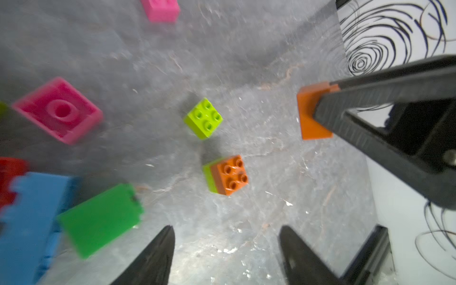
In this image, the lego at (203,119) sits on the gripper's left.
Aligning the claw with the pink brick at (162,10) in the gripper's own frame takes 6.9 cm left and 13.0 cm up.
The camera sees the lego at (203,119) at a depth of 17.7 cm.
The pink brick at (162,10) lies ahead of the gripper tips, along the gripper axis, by 15.0 cm.
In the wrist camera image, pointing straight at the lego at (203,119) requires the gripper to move up.
